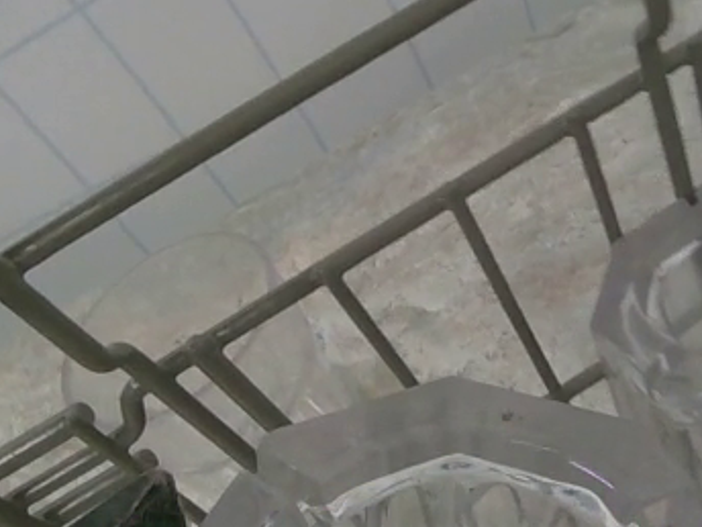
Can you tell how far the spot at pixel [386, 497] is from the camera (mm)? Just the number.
90
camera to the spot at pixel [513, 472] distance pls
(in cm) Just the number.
8.8
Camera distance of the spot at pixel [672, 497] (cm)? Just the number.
8.6
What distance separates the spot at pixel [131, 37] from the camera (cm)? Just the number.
46.8
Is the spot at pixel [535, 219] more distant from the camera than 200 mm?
yes
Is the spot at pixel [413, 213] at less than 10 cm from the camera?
no
